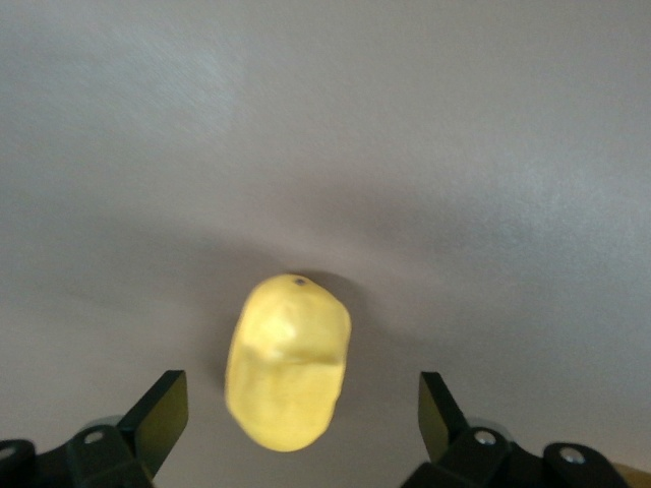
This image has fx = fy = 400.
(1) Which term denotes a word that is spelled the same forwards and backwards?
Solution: A palindrome
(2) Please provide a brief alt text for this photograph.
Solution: A rounded, oblong object rests on a plain surface between the two jaws of a gripper.
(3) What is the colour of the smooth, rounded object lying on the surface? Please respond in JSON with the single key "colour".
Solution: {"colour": "yellow"}
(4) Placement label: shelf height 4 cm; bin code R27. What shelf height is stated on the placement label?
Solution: The stated shelf height is 4 cm.
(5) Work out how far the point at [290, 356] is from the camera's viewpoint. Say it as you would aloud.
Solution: Fifteen centimetres.
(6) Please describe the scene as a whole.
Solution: The photograph shows a plain, greyish surface with soft shadows and a faint sheen. A single smooth, glossy object lies on it, and dark gripper jaws extend into view from the lower left and lower right.
